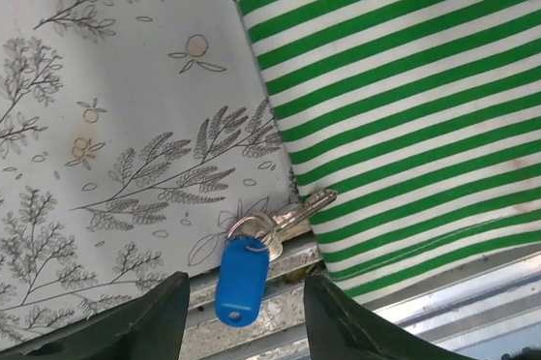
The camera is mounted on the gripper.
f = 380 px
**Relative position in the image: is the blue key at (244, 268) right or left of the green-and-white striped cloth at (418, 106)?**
left

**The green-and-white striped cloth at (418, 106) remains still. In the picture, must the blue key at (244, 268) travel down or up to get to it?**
up

